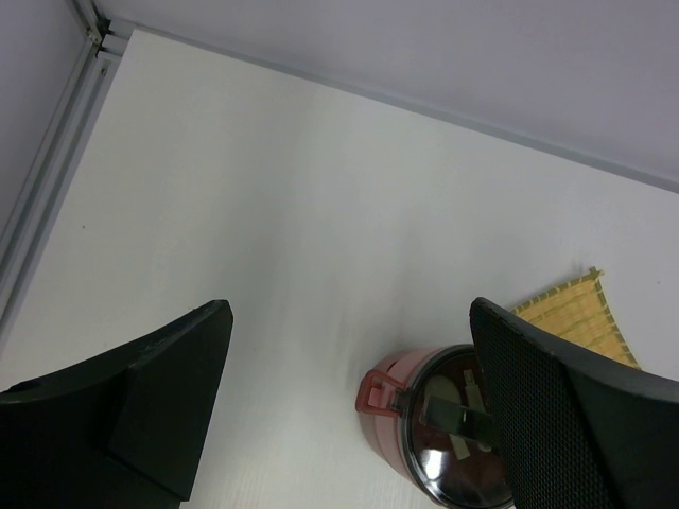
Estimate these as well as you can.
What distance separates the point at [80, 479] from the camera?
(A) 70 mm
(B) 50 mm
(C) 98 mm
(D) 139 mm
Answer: (A)
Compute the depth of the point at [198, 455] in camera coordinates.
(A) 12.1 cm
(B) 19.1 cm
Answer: (A)
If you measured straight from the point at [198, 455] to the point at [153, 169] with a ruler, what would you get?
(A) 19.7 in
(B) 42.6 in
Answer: (A)
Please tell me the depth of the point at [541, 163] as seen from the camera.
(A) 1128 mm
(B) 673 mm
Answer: (B)
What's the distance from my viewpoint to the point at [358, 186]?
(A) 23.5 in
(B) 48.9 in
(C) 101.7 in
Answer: (A)
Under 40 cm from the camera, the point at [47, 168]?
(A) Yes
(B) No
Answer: (B)
